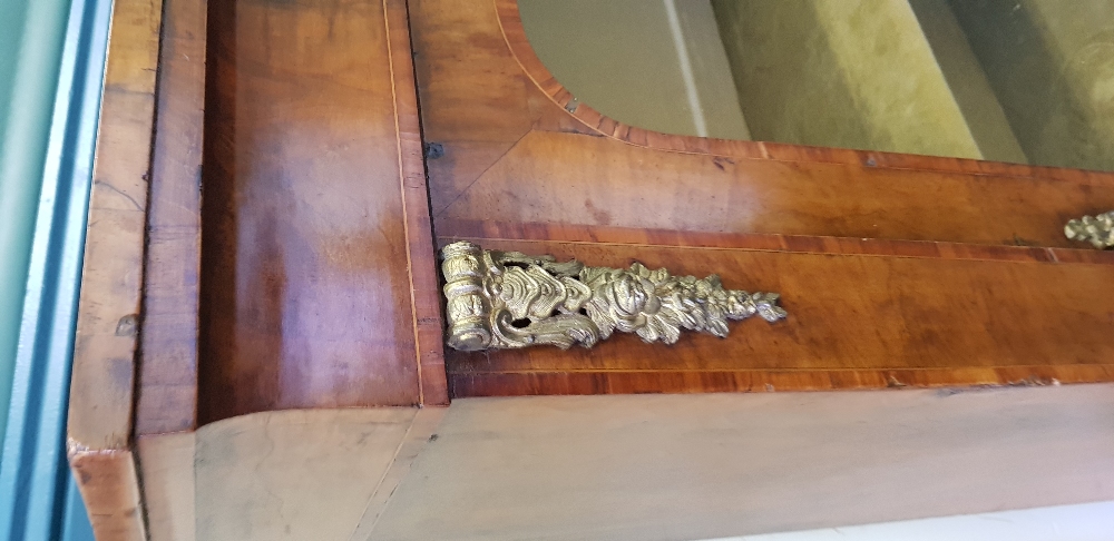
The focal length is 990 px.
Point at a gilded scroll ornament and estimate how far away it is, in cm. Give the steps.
Pixel: (578, 302)
Endpoints: (445, 295), (782, 312)
Span in the image = sqrt((782 - 445)^2 + (312 - 295)^2) = 337 px
Actual span ≈ 13.8 cm
Depth = focal length * actual span / span in the image = 990 * 13.8 / 337 = 40.5 cm
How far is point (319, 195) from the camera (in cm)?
39.8
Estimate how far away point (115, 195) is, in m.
0.352
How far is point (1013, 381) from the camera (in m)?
0.457
